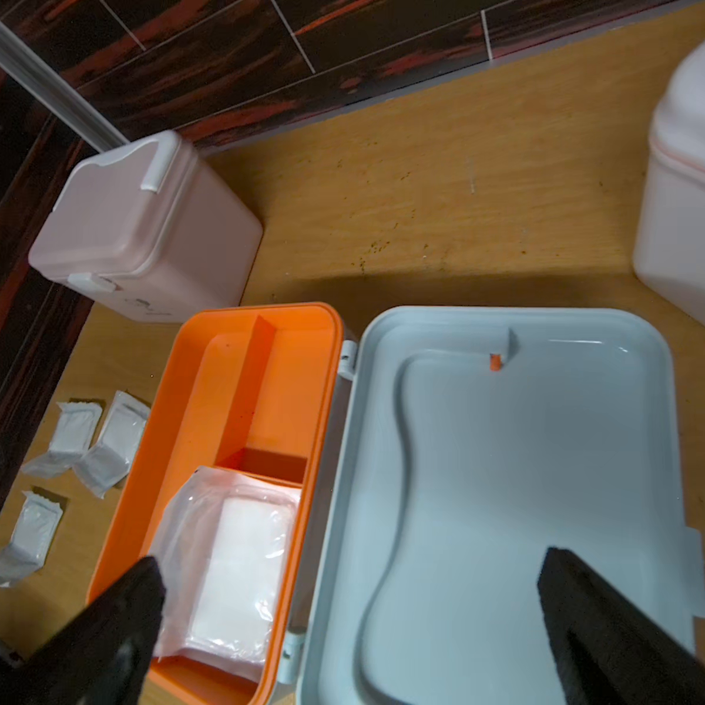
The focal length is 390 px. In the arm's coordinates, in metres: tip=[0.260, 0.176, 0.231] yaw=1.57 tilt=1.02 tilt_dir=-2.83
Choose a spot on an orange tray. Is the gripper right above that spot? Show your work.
Orange tray: pixel (242, 400)
Where the gripper would land: (466, 572)
Gap right in the image ≈ -0.137 m
Gap up in the image ≈ 0.101 m
Image right, in the arm's axes = (cos(yaw), sin(yaw)) = (cos(1.57), sin(1.57)) = (0.001, 1.000)
Image up, in the arm's axes = (-sin(yaw), cos(yaw)) = (-1.000, 0.001)
Move = gap right · image right + gap up · image up = -0.137 · (0.001, 1.000) + 0.101 · (-1.000, 0.001) = (-0.101, -0.137) m
Target = tip + move = (0.260, 0.176) + (-0.101, -0.137) = (0.159, 0.039) m
Distance to move = √((-0.101)² + (-0.137)²) = 0.170 m
Lined up (within 0.02 m)? 0.170 ≥ 0.02, so no
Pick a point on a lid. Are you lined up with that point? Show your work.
Lid: pixel (509, 444)
Where the gripper would land: (466, 572)
Gap right in the image ≈ 0.031 m
Gap up in the image ≈ 0.059 m
Image right, in the arm's axes = (cos(yaw), sin(yaw)) = (cos(1.57), sin(1.57)) = (0.001, 1.000)
Image up, in the arm's axes = (-sin(yaw), cos(yaw)) = (-1.000, 0.001)
Move = gap right · image right + gap up · image up = 0.031 · (0.001, 1.000) + 0.059 · (-1.000, 0.001) = (-0.059, 0.031) m
Target = tip + move = (0.260, 0.176) + (-0.059, 0.031) = (0.201, 0.207) m
Distance to move = √((-0.059)² + 0.031²) = 0.067 m
Lined up (within 0.02 m)? 0.067 ≥ 0.02, so no
